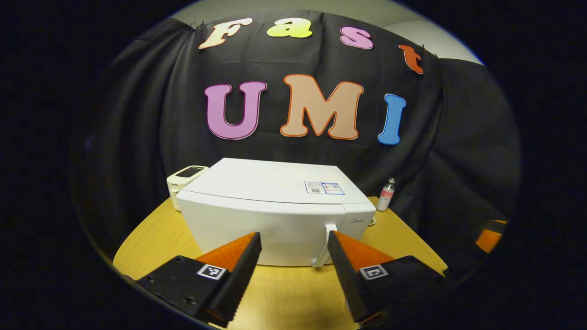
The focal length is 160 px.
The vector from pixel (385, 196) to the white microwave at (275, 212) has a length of 0.517 m.
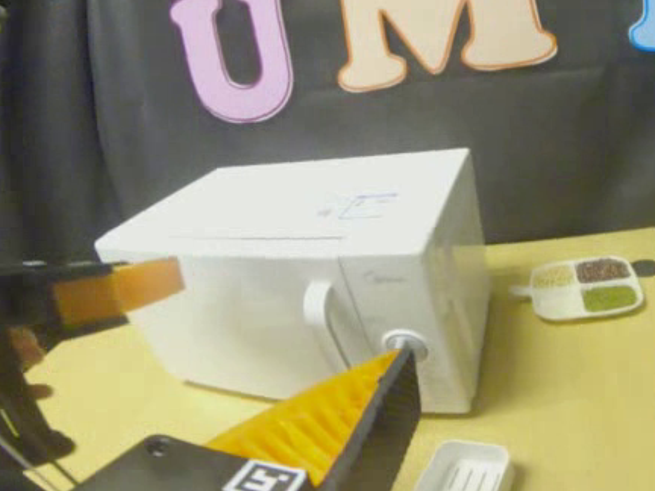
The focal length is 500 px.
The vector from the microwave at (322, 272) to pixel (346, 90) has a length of 0.488 m.
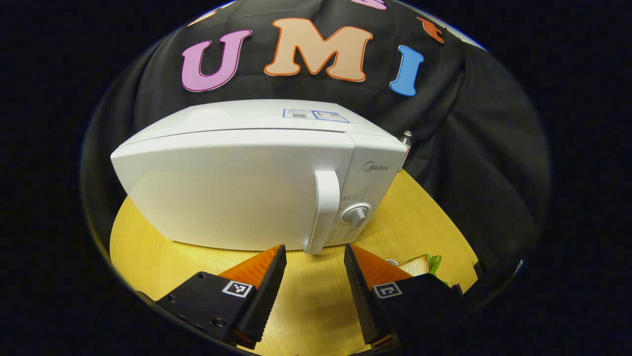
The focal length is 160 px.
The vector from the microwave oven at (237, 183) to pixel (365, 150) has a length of 0.129 m.
